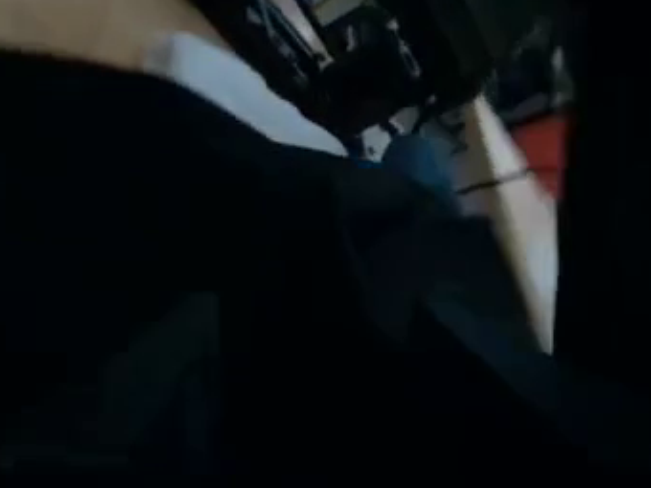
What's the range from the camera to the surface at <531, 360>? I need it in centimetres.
8.2 centimetres
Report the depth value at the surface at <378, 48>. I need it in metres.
0.460 metres
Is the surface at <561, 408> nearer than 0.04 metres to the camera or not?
no
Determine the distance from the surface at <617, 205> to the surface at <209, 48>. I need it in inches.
8.7 inches
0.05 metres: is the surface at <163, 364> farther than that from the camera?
yes
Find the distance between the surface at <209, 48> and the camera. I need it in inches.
10.8 inches
